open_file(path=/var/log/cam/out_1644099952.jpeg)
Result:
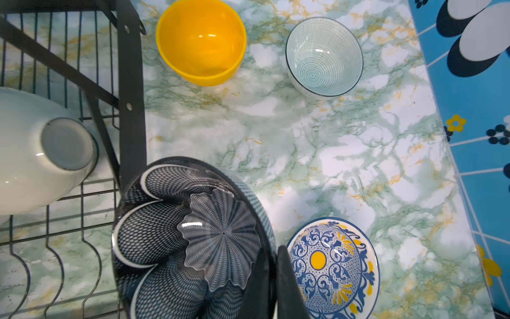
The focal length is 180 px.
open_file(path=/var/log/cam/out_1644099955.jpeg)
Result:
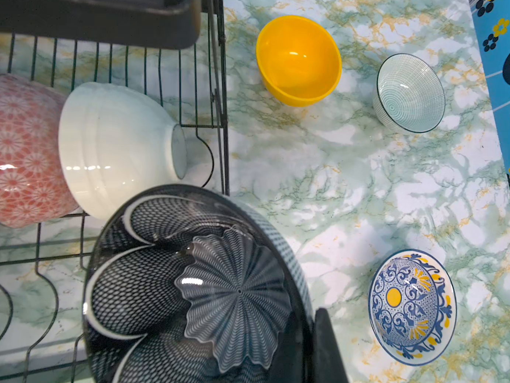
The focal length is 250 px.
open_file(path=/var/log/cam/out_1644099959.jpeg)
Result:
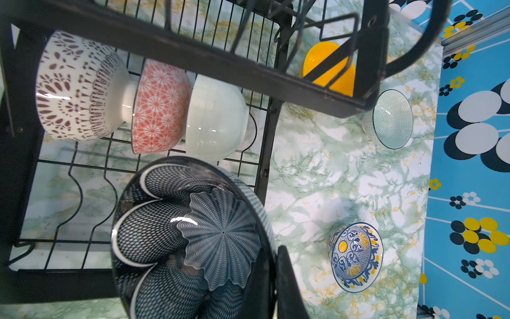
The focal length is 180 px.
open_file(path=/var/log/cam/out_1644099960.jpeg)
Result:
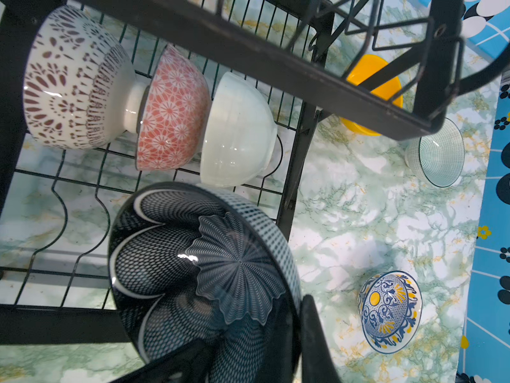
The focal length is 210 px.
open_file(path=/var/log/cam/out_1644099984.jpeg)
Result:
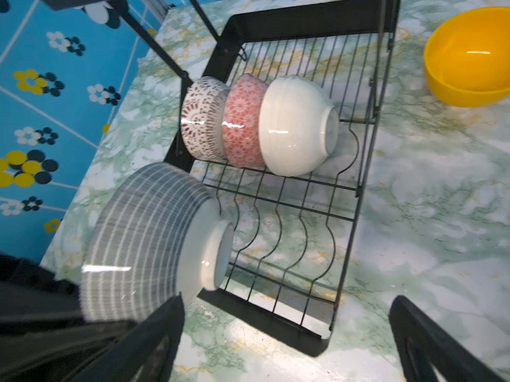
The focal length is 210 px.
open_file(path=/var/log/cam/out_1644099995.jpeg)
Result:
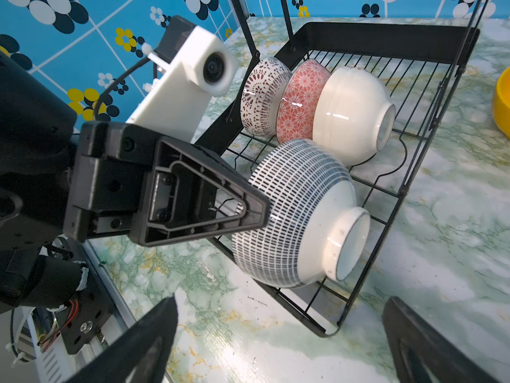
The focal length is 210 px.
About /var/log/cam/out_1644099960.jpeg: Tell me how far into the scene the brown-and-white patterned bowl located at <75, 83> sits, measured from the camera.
182 mm

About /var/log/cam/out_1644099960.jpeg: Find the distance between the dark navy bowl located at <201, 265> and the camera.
160 mm

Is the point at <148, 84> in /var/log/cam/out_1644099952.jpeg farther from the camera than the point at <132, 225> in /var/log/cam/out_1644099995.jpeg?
yes

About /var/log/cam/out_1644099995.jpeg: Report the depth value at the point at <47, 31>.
460 mm

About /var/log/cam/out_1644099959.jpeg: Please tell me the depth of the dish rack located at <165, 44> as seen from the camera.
67 mm

